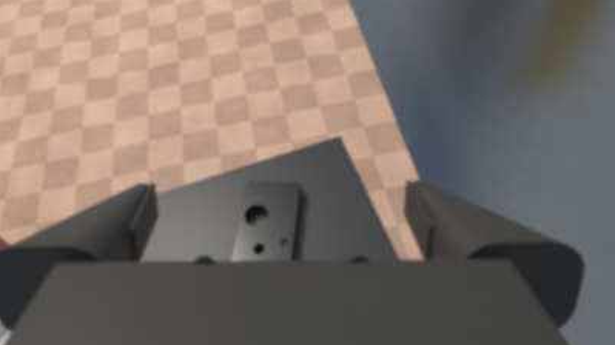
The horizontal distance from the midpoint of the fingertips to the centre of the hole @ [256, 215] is 200mm.
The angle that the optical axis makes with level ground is 58°.
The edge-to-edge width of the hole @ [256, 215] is 27mm.
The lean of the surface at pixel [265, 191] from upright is 90°.
